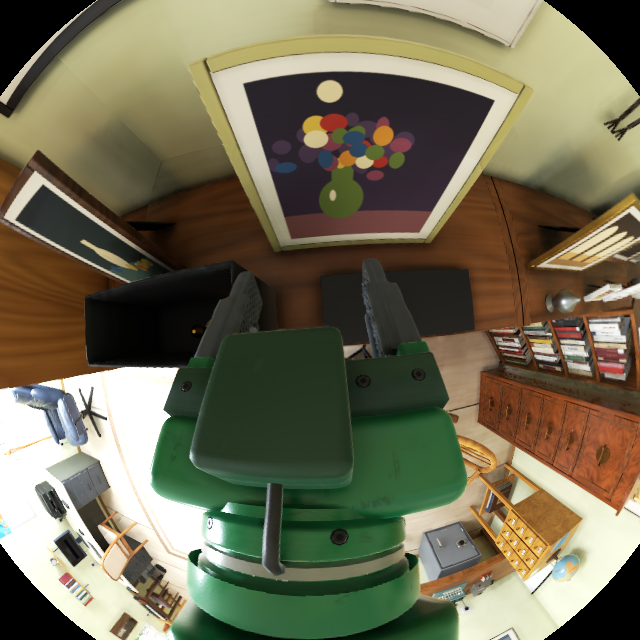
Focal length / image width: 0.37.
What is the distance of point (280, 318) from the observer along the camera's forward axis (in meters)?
0.322

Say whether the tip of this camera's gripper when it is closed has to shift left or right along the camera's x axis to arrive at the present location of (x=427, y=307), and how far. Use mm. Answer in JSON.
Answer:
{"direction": "right", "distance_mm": 152}

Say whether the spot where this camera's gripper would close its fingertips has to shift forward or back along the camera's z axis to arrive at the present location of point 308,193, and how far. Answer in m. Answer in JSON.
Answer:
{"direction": "forward", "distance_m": 0.052}

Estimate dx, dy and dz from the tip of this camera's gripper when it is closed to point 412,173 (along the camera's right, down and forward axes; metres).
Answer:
(0.094, -0.112, 0.023)

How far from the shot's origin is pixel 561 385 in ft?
2.600

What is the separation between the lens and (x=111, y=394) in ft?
5.312

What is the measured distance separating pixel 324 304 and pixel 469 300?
21.1cm

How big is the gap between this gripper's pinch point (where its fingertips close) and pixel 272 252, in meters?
0.194

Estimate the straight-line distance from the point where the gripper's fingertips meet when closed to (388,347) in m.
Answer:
0.082

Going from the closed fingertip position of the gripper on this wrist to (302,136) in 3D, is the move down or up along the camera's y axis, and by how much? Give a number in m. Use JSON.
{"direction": "up", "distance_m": 0.112}

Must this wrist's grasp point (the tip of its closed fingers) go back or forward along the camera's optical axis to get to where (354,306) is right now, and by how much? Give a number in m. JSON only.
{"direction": "forward", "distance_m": 0.141}

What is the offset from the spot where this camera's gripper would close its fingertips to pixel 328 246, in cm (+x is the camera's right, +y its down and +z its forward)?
(1.9, -7.9, 16.7)

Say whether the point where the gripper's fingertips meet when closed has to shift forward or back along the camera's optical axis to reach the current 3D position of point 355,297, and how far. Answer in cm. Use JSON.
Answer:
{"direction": "forward", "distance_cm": 14.2}

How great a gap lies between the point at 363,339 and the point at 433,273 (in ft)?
0.443

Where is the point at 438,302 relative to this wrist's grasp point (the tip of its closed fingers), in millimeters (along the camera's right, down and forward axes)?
(169, 2, 138)

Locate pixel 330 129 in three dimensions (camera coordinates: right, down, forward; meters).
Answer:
(0.008, -0.140, 0.133)

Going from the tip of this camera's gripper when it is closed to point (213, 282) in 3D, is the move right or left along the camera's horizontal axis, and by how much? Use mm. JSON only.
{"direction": "left", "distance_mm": 103}

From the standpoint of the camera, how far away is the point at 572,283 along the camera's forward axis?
304 mm

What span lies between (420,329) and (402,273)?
0.078 m

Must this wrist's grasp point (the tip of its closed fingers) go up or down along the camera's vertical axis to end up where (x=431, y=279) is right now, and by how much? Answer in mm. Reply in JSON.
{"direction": "up", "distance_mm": 30}
